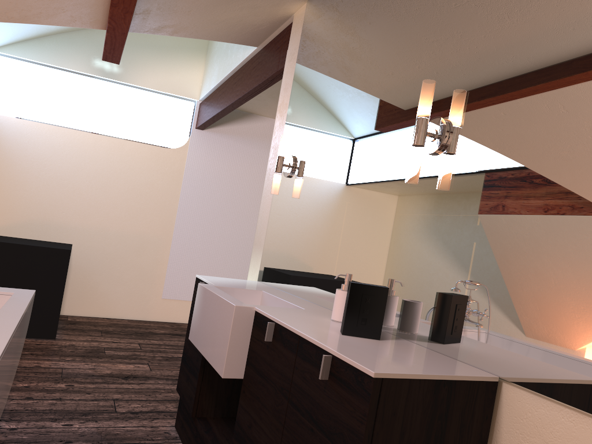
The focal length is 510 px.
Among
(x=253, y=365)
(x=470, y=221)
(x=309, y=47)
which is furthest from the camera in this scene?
(x=309, y=47)

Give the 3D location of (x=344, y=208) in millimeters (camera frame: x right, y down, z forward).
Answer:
(203, -143, 2152)

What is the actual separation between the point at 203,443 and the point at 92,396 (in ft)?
3.80

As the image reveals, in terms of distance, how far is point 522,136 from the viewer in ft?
4.36

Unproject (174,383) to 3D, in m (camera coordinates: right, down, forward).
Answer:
(-0.86, 1.00, 3.62)

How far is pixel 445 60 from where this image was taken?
1.70 m

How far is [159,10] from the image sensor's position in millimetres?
2641

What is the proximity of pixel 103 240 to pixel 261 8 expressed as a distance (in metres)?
3.34

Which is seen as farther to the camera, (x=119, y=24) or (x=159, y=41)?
(x=159, y=41)

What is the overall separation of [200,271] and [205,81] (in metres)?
2.11

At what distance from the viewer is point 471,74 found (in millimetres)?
1562

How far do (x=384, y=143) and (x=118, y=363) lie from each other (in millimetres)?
2891

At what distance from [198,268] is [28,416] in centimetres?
324

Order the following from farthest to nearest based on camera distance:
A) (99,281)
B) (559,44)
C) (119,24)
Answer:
(99,281)
(119,24)
(559,44)

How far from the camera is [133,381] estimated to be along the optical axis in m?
3.53

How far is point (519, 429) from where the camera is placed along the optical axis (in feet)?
4.00

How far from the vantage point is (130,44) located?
216 inches

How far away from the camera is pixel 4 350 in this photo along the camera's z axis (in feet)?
5.23

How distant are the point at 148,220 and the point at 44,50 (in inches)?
78.0

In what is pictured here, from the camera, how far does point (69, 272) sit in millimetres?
5345

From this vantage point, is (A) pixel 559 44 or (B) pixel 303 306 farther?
(B) pixel 303 306

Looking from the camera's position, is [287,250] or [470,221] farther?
[287,250]

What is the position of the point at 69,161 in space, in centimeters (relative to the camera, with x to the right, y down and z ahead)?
(-233, -83, 528)
